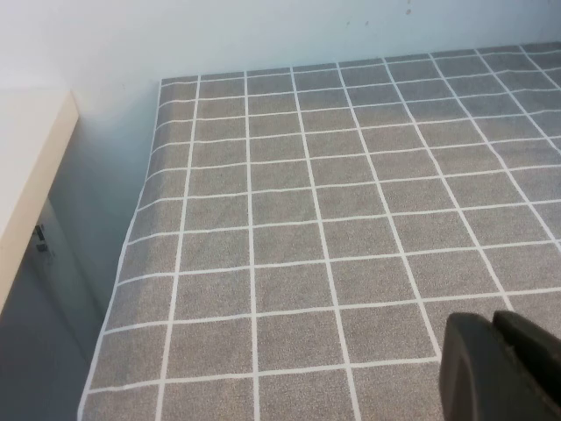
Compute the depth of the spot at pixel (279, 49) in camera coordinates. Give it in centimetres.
The z-distance from the camera to the spot at pixel (279, 49) is 55.6 centimetres.
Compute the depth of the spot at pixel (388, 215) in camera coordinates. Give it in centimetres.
The z-distance from the camera to the spot at pixel (388, 215) is 37.2 centimetres.
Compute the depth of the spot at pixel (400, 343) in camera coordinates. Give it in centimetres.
The z-distance from the camera to the spot at pixel (400, 343) is 28.9 centimetres.
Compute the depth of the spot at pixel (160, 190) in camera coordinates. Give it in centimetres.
The z-distance from the camera to the spot at pixel (160, 190) is 41.4 centimetres.
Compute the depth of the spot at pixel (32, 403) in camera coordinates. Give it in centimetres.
The z-distance from the camera to the spot at pixel (32, 403) is 62.5 centimetres.
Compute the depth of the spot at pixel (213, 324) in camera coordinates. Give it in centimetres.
The z-distance from the camera to the spot at pixel (213, 324) is 30.6 centimetres.
